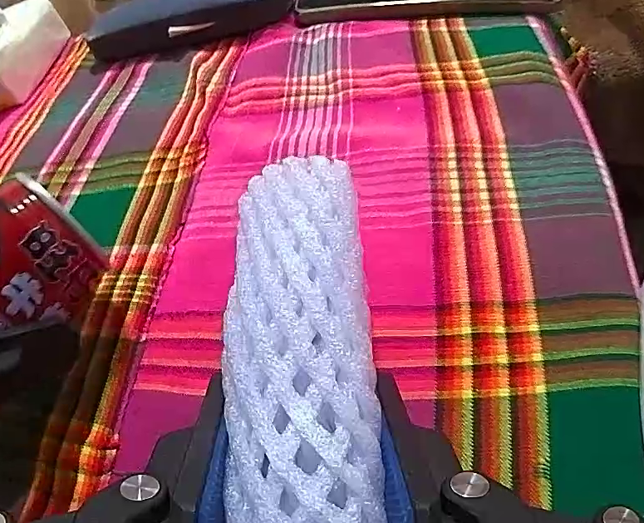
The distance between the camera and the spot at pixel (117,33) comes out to 29.5 centimeters.
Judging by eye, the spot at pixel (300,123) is 21.9 centimeters from the camera.
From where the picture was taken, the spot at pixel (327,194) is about 12.1 centimeters away.
